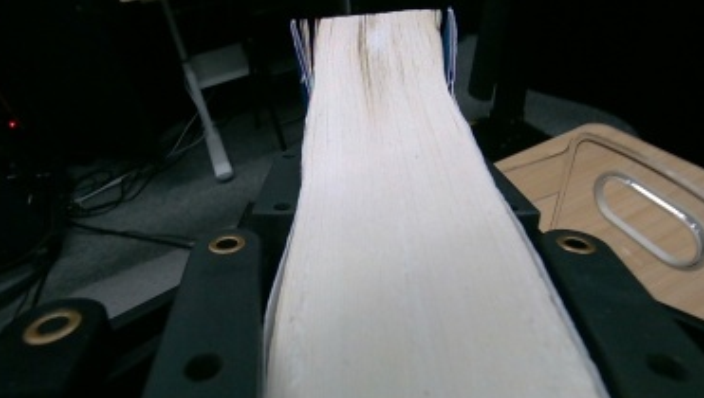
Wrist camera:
Work out how far the surface at (684, 366) is from the surface at (469, 88). Looks like 5 ft.
Need depth of the surface at (513, 69) from the camera. The surface at (513, 69) sits about 4 ft away.
I want to know how far the surface at (287, 127) is from the surface at (446, 292). My estimate is 6 ft.
